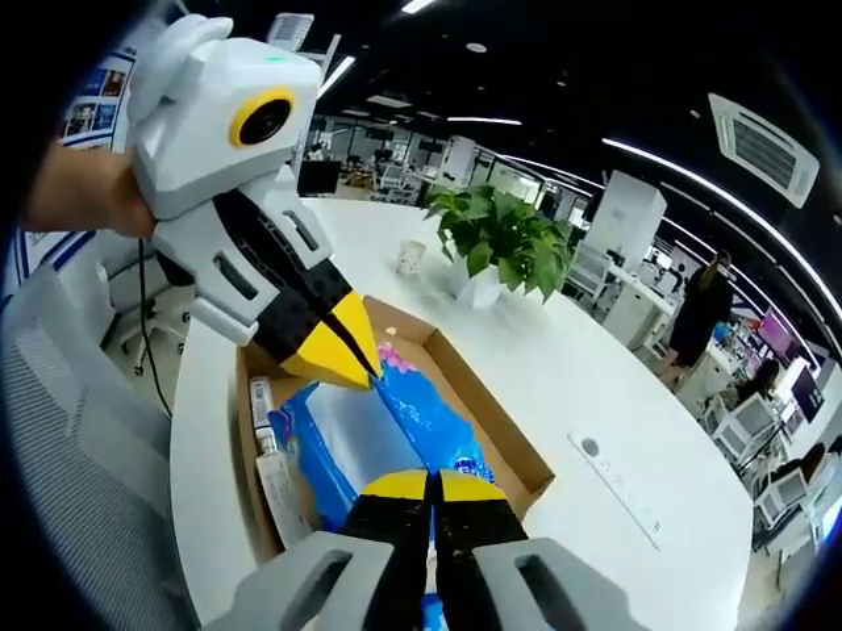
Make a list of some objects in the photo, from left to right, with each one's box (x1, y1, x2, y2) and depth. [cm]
1. brown cardboard box: [237, 297, 555, 560], 31.8 cm
2. computer monitor: [297, 160, 342, 196], 216.6 cm
3. white office chair: [378, 164, 404, 191], 489.7 cm
4. paper cup: [397, 241, 426, 275], 72.1 cm
5. green potted plant: [426, 185, 574, 308], 55.0 cm
6. white office chair: [566, 245, 612, 306], 276.8 cm
7. white cabinet: [603, 284, 660, 348], 241.8 cm
8. white office chair: [637, 263, 660, 287], 396.2 cm

